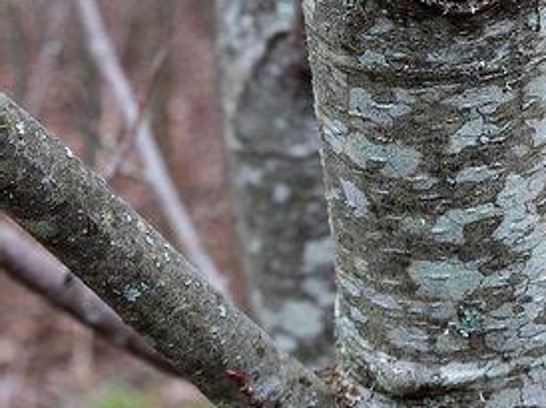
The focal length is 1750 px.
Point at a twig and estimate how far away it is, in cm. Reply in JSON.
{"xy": [138, 118], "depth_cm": 69.3}
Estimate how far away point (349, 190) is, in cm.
51.7
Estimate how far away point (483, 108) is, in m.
0.49
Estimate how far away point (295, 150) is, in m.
0.77
